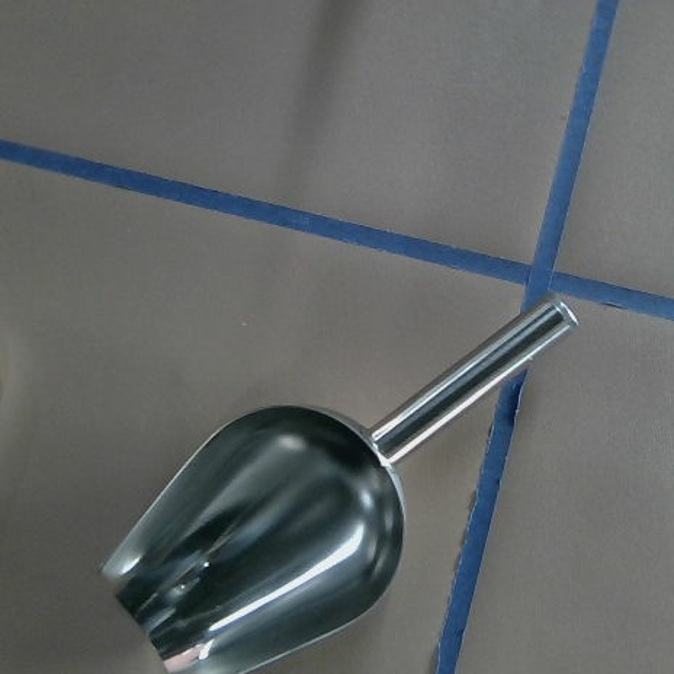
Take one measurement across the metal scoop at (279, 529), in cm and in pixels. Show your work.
Actual size ≈ 20.5 cm
Edges: (140, 623), (525, 365)
Apparent size = √((525 - 140)² + (623 - 365)²) = 463 px
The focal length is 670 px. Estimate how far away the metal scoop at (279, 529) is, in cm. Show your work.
Depth = focal length × actual size / apparent size = 670 × 20.5 / 463 = 29.7 cm
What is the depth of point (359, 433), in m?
0.27
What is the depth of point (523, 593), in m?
0.31
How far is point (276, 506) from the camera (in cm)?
28.9
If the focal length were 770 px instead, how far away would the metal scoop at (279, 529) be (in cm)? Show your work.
Depth = focal length × actual size / apparent size = 770 × 20.5 / 463 = 34.1 cm
